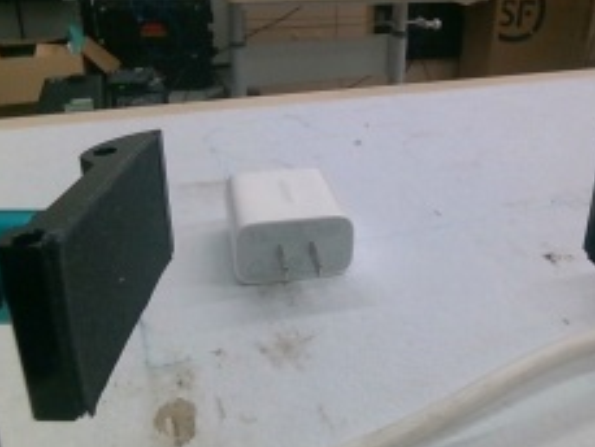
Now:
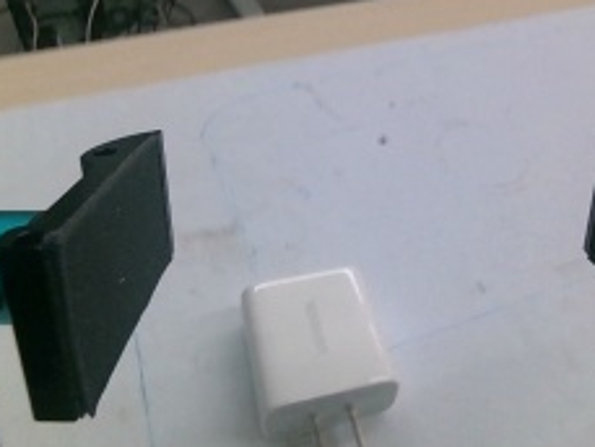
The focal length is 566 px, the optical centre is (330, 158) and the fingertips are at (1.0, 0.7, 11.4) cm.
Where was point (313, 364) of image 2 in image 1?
[280, 208]
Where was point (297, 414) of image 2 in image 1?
[265, 245]
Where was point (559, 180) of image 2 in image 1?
[510, 161]
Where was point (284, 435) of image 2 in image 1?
[256, 279]
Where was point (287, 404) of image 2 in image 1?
[255, 223]
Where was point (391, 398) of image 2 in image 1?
[348, 249]
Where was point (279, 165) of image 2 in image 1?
[267, 152]
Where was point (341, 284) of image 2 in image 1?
[309, 175]
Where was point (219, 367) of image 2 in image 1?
[203, 249]
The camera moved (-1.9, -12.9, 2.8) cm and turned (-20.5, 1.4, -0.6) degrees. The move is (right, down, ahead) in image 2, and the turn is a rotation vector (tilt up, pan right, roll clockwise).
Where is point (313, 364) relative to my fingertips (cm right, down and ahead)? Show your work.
Same point in image 1: (280, 208)
Lens distortion: small
Corrected for the turn = (280, 208) rotated by (20.5, -1.4, 0.6) degrees = (265, 1)
Disparity in y = 1 - 364 = -363 px
Pixels from centre = 1 - 158 = -157 px
Depth = (focal length * move down - pixels from centre * move ahead) / disparity = (566 * (-12.9) - (-157) * 2.8) / (-363) = (-7301.4 - (-439.6)) / (-363) = -6861.8 / (-363) = 18.9 cm
Right of the camera = (x - centre x) * depth / focal length = (313 - 330) * 18.9 / 566 = -0.6 cm
Down from the camera = (y - centre y) * depth / focal length = (364 - 158) * 18.9 / 566 = 6.9 cm
From the fingertips = (right, down, depth) - fingertips = (-0.6, 6.9, 18.9) - (1.0, 0.7, 11.4) = (-1.6, 6.2, 7.5) cm
If I closed now, would that point be between the fingertips? no
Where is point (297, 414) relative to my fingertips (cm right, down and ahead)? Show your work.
Same point in image 1: (265, 245)
Lens distortion: small
Corrected for the turn = (265, 245) rotated by (20.5, -1.4, 0.6) degrees = (250, 39)
Disparity in y = 39 - 414 = -375 px
Pixels from centre = 39 - 158 = -119 px
Depth = (focal length * move down - pixels from centre * move ahead) / disparity = (566 * (-12.9) - (-119) * 2.8) / (-375) = (-7301.4 - (-333.2)) / (-375) = -6968.2 / (-375) = 18.6 cm
Right of the camera = (x - centre x) * depth / focal length = (297 - 330) * 18.6 / 566 = -1.1 cm
Down from the camera = (y - centre y) * depth / focal length = (414 - 158) * 18.6 / 566 = 8.4 cm
From the fingertips = (right, down, depth) - fingertips = (-1.1, 8.4, 18.6) - (1.0, 0.7, 11.4) = (-2.1, 7.7, 7.2) cm
If I closed now, would that point be between the fingertips? no
